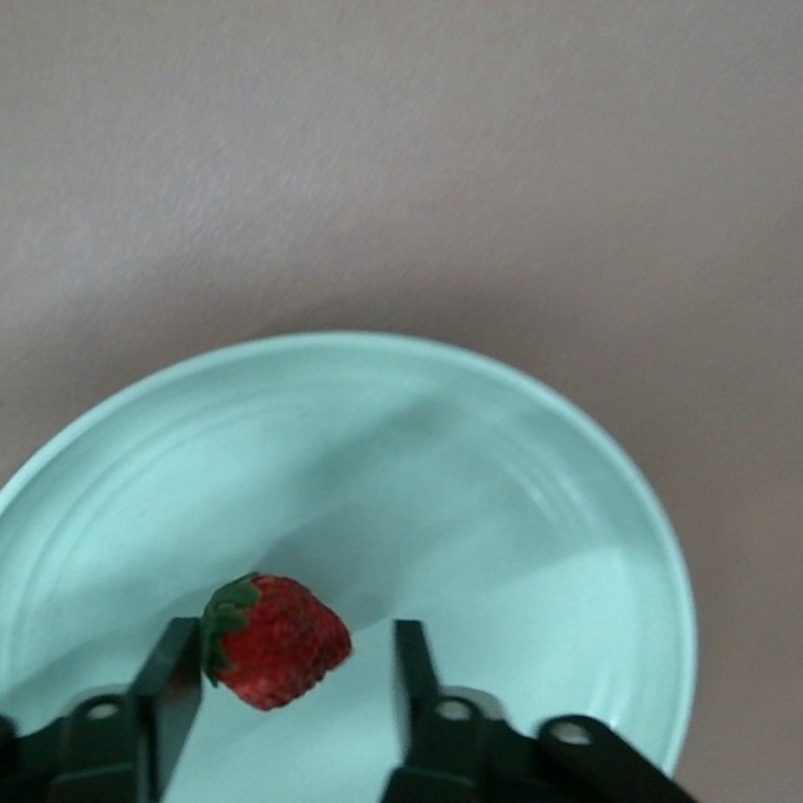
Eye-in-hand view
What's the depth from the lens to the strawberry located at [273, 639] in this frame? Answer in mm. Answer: It's 152 millimetres away.
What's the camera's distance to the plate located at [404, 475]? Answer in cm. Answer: I'd estimate 17.3 centimetres.
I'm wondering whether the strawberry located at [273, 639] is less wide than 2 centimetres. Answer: No
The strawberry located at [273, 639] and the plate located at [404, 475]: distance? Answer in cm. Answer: Best guess: 5.3 centimetres.
